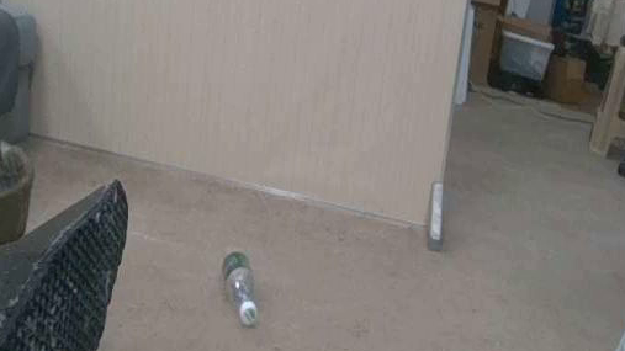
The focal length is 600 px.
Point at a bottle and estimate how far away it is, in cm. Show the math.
Position in the image: (236, 269)
Opposite edges: (233, 252), (249, 325)
Apparent size = √((249 - 233)² + (325 - 252)²) = 75 px
True size ≈ 13.1 cm
Depth = focal length · true size / apparent size = 600 · 13.1 / 75 = 104.8 cm
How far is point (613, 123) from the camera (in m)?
2.790
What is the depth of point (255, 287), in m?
1.208
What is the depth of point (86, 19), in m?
1.665
